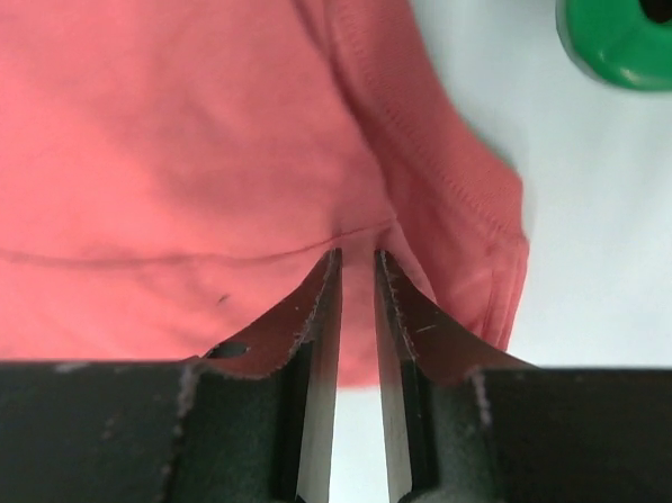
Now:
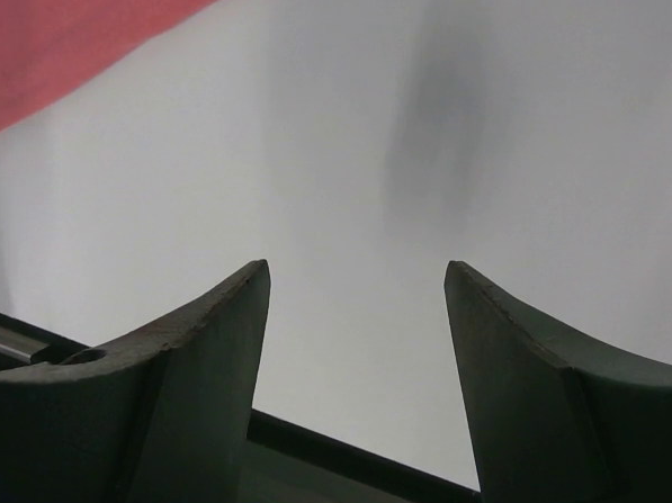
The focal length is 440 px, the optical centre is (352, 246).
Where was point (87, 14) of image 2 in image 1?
out of view
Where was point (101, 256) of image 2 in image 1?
out of view
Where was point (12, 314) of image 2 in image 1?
out of view
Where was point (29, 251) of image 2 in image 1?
out of view
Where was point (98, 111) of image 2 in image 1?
out of view
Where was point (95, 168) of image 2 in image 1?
out of view
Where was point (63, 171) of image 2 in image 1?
out of view
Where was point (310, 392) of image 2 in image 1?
out of view
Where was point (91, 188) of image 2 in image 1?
out of view
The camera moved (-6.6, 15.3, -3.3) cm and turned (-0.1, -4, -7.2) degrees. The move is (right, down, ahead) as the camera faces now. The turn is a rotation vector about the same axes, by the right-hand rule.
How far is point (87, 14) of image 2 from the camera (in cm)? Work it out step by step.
Match in image 1: out of view, so can't triangulate
Depth by eye ≈ 29.7 cm
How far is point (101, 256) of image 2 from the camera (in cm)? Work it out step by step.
Match in image 1: out of view, so can't triangulate
Depth by eye ≈ 34.6 cm
